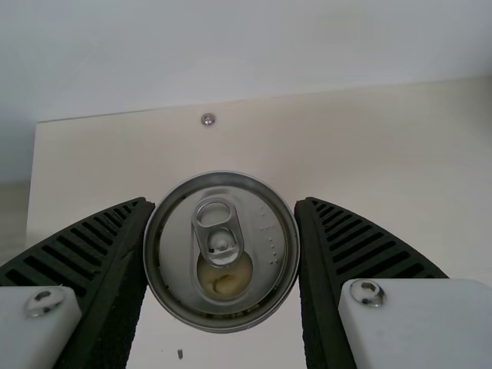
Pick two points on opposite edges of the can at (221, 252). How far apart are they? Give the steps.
True span ~ 5.5 cm
Opposite edges: (221, 171), (221, 332)
Span in the image = 332 - 171 = 161 px
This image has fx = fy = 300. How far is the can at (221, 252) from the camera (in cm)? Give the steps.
Depth = focal length * true span / span in the image = 300 * 5.5 / 161 = 10.2 cm
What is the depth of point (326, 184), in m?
0.273
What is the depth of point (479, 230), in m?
0.264
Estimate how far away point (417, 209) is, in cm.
26.9
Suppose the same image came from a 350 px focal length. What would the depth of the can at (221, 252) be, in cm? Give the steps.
Depth = focal length * true span / span in the image = 350 * 5.5 / 161 = 12.0 cm
